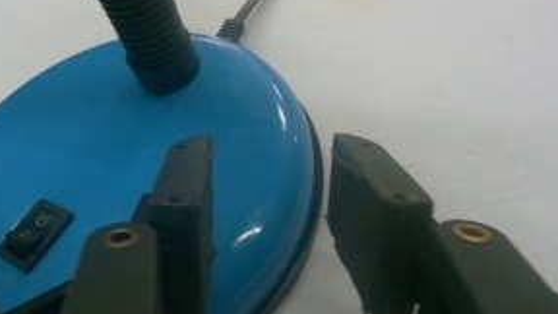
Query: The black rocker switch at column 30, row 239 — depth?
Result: Roughly 12.2 cm.
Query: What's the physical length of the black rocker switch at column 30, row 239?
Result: Roughly 1.9 cm.
